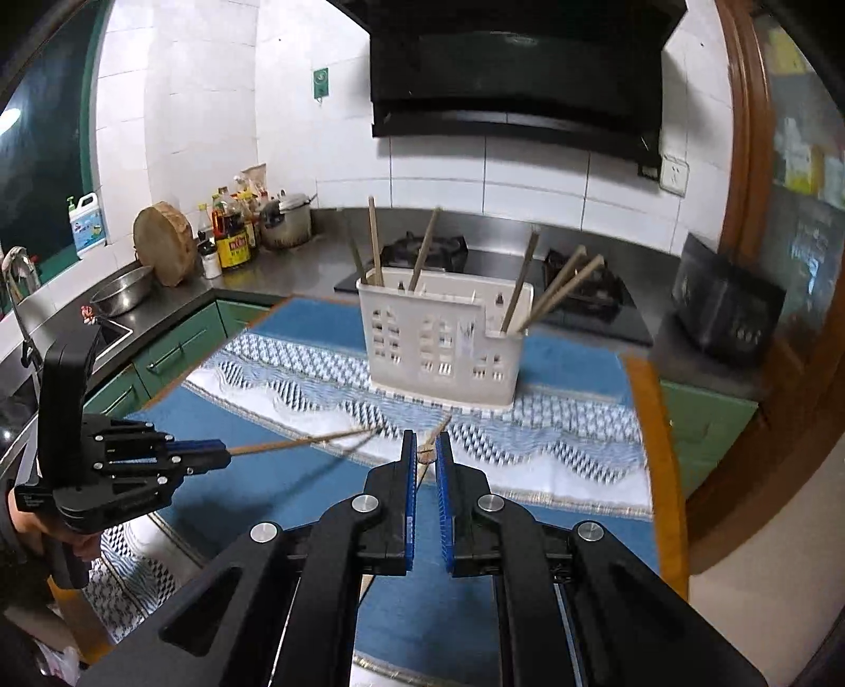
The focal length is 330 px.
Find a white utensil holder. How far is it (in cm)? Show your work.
Pixel: (435, 342)
Edges: (364, 328), (522, 347)
Apparent size = √((522 - 364)² + (347 - 328)²) = 159 px
Physical size ≈ 18.5 cm
Distance from the camera = focal length · physical size / apparent size = 330 · 18.5 / 159 = 38.4 cm
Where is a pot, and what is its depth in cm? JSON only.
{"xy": [285, 218], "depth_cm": 100.2}
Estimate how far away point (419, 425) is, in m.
0.38
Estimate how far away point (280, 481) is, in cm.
30.8
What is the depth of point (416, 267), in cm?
31.2
